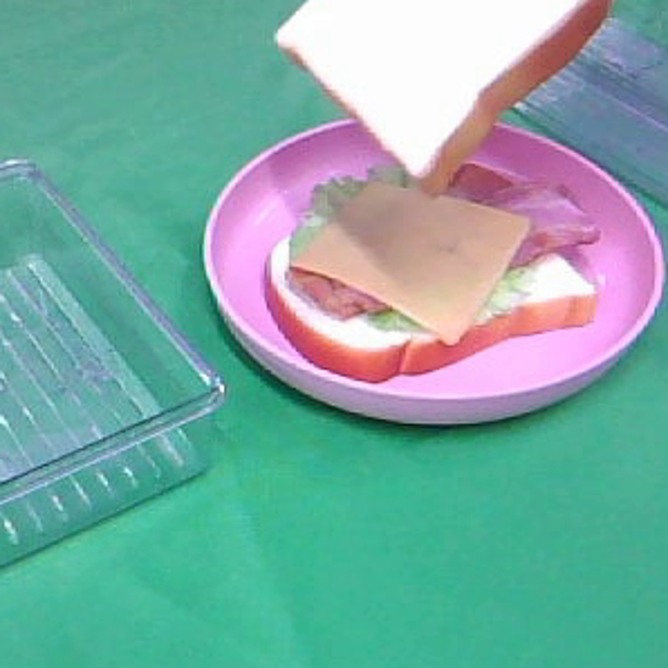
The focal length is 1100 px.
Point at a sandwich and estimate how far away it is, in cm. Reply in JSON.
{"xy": [391, 283], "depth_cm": 49.9}
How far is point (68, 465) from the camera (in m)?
0.413
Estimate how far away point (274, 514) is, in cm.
45.4
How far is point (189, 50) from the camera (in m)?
0.694
